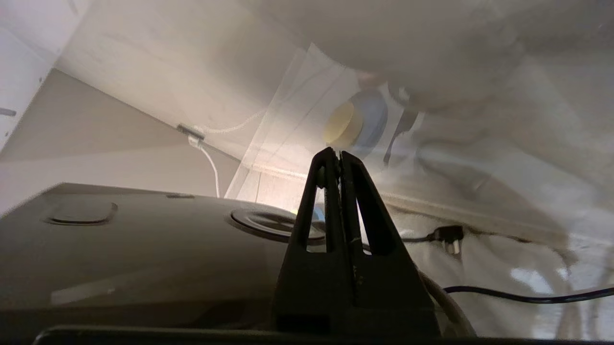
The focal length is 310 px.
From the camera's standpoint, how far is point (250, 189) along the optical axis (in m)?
1.135
